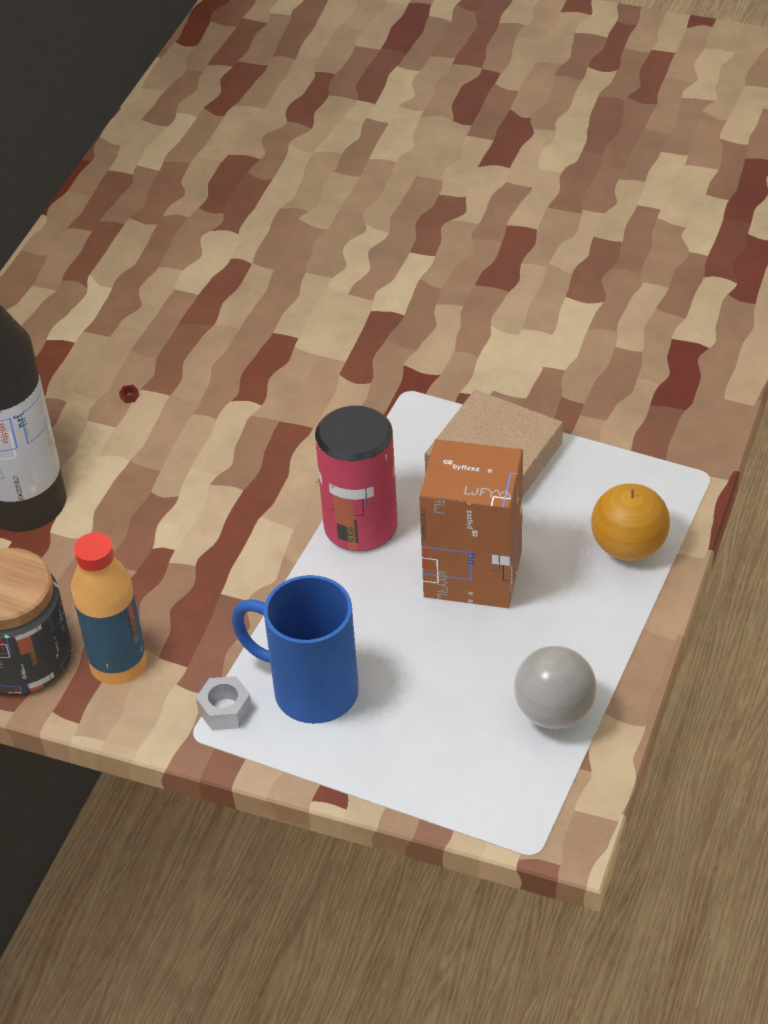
Which is closer: the surface at column 44, row 362, the mug @ column 306, row 666?
Answer: The mug @ column 306, row 666 is nearer the lens.
Which is closer: the surface at column 585, row 283, the ball @ column 555, row 687?
Answer: The ball @ column 555, row 687 is nearer the lens.
Which is closer: the can @ column 357, row 477, the surface at column 50, row 326?
Answer: The can @ column 357, row 477 is nearer the lens.
